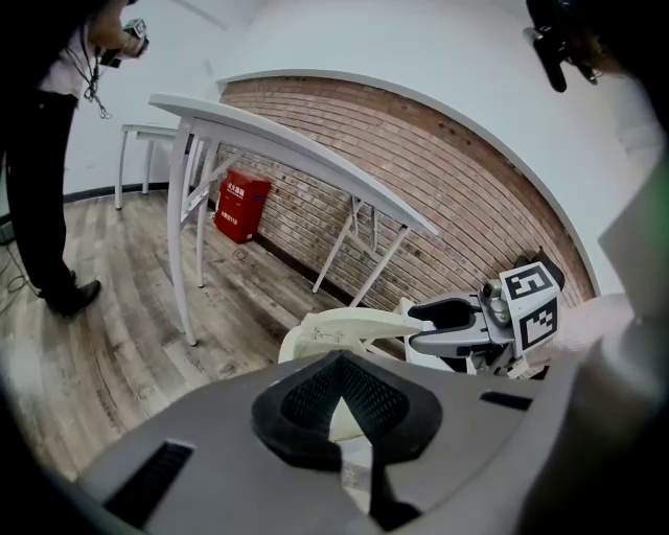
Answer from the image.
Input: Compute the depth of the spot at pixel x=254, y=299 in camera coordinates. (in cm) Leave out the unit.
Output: 82.9
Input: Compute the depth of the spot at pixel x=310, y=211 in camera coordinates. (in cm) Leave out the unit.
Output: 107.5
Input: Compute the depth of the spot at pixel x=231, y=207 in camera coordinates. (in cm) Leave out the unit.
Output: 107.3
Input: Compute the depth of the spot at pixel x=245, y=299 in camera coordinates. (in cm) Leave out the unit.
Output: 79.6
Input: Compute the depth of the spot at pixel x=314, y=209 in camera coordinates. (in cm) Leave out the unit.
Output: 106.1
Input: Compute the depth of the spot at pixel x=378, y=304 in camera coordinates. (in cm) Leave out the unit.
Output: 110.4
